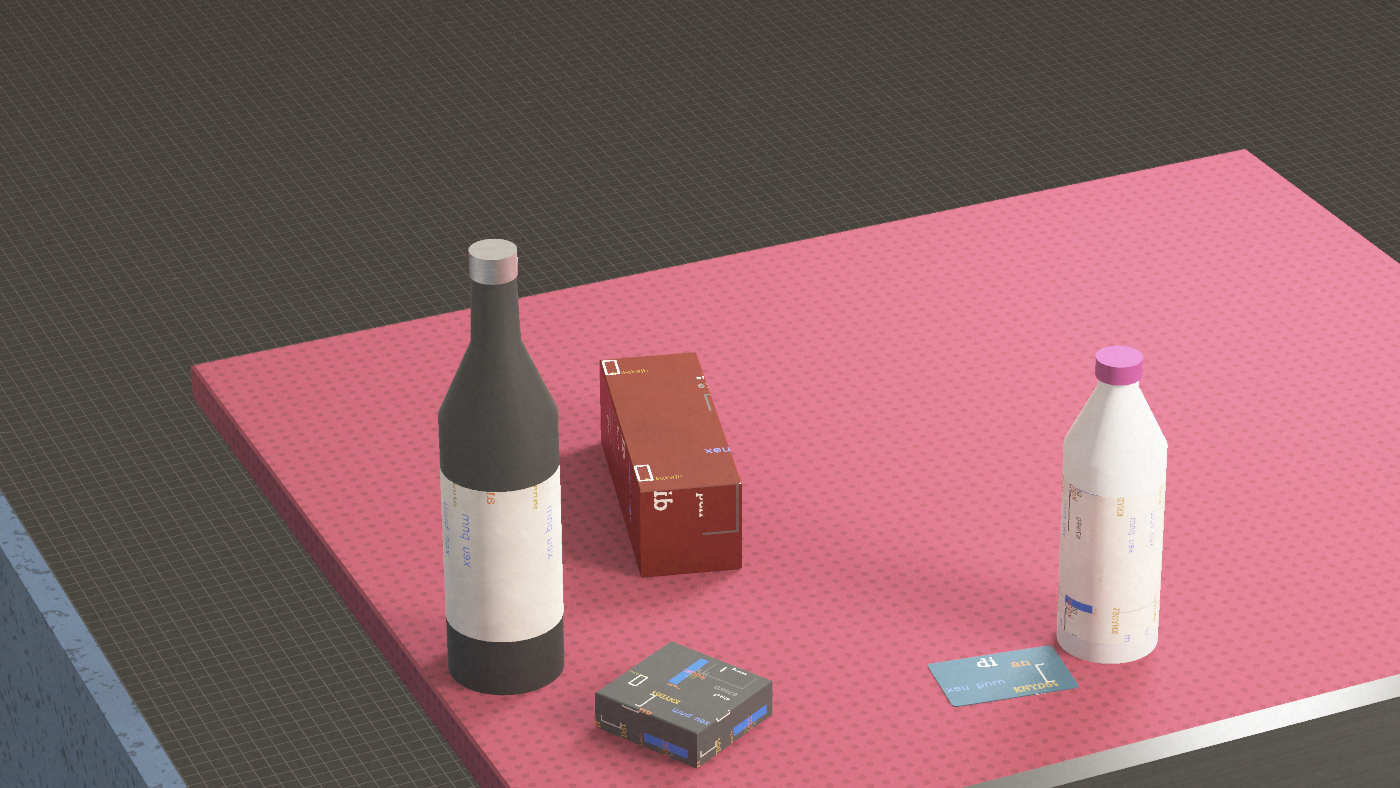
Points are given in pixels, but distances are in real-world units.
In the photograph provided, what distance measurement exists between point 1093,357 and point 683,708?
0.604 meters

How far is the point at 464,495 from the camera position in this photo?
2.718 meters

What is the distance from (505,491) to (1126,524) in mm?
399

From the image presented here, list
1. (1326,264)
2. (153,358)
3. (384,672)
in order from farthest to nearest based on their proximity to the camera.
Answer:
(153,358)
(384,672)
(1326,264)

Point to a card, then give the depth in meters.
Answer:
(1002, 676), 2.795 meters

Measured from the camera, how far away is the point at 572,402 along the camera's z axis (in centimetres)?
313.2

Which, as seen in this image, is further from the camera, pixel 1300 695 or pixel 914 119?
pixel 914 119

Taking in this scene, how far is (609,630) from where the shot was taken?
9.352 ft

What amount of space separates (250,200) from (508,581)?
9.267 feet

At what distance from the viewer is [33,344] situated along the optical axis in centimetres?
515.6

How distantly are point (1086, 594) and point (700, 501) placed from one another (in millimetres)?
274

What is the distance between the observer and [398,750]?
436.3 cm

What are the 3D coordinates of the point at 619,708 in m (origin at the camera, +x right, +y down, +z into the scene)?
(-0.051, 0.198, 2.725)

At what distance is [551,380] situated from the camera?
3.163 meters

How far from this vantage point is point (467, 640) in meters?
2.770

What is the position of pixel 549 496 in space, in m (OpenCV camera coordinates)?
(-0.095, 0.065, 2.731)

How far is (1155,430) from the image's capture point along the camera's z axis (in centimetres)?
275.5

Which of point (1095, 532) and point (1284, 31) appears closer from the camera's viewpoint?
point (1095, 532)
